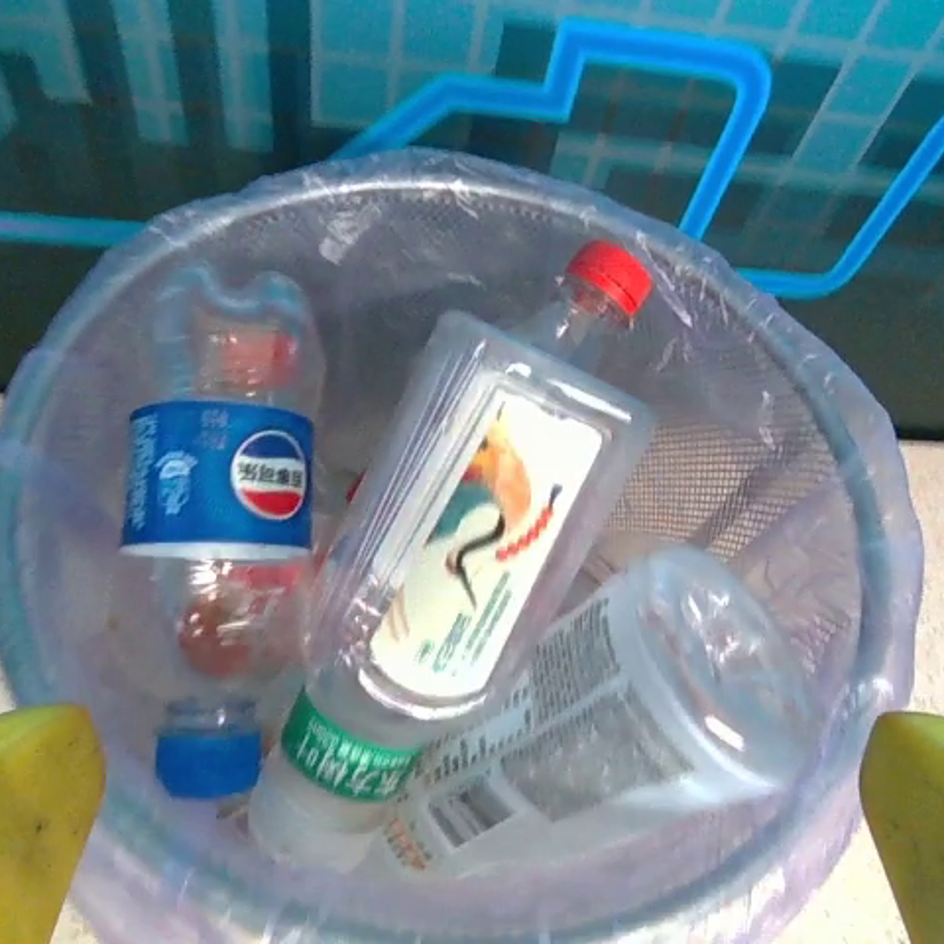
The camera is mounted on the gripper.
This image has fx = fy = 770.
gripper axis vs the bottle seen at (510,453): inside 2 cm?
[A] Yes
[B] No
A

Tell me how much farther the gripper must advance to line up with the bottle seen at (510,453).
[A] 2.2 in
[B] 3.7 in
B

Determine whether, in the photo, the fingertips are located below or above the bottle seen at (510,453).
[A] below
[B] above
A

